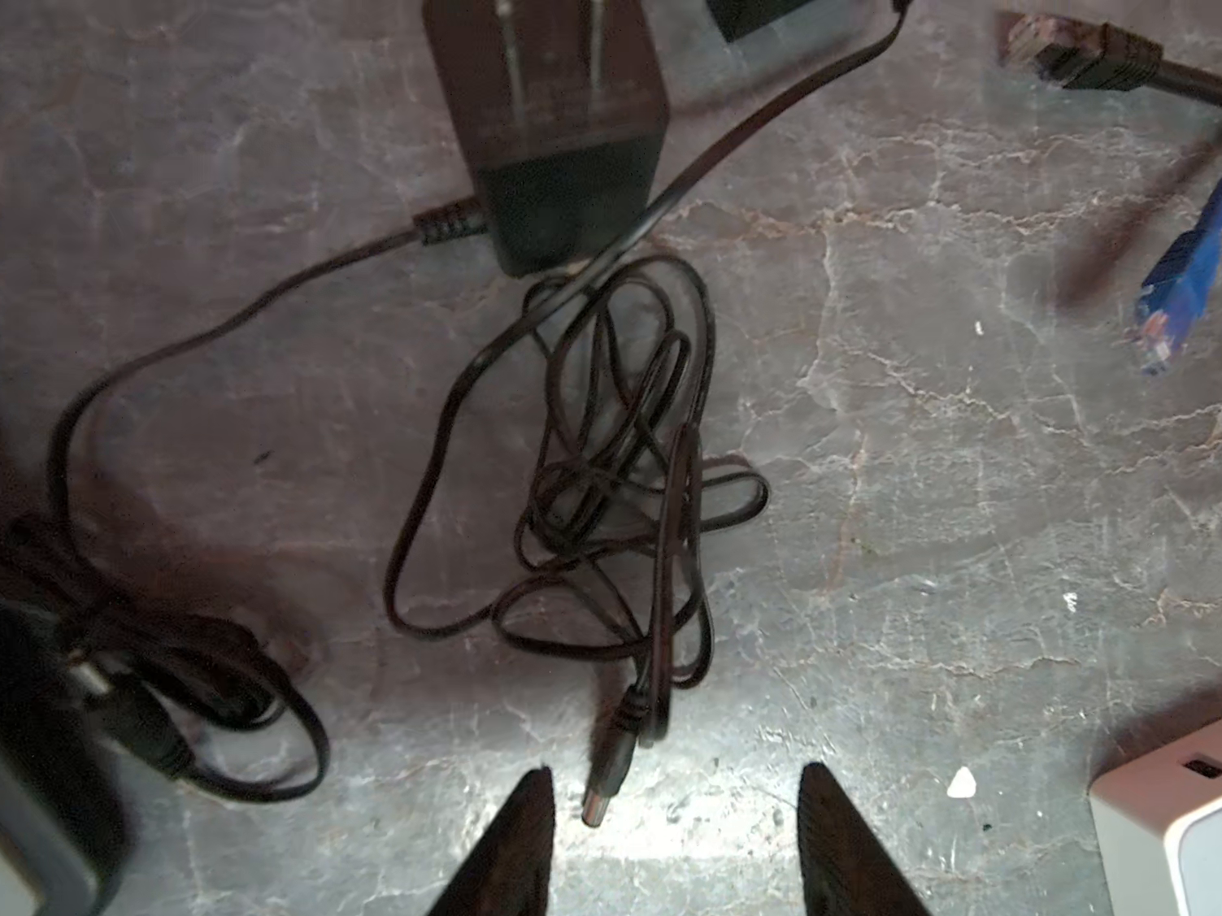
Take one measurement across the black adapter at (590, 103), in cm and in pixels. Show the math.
True span ≈ 3.5 cm
Edges: (459, 142), (662, 83)
Span in pixels = √((662 − 459)² + (142 − 83)²) = 211 px
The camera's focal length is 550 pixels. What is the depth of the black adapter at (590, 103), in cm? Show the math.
Distance from the camera = focal length × true span ÷ span in pixels = 550 × 3.5 ÷ 211 = 9.1 cm
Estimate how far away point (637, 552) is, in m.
0.139
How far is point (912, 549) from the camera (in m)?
0.154
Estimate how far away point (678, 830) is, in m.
0.142
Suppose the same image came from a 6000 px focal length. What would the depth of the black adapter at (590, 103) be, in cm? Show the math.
Distance from the camera = focal length × true span ÷ span in pixels = 6000 × 3.5 ÷ 211 = 99.5 cm
